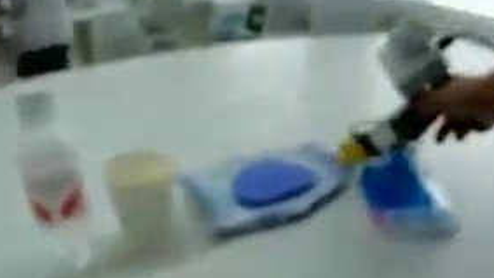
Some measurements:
What is the real-world size of the cup at its longest?
0.099 metres.
Determine whether the cup is narrower than 0.12 metres. Reply YES or NO.
YES.
How far away from the viewer does the cup sit?
0.340 metres.
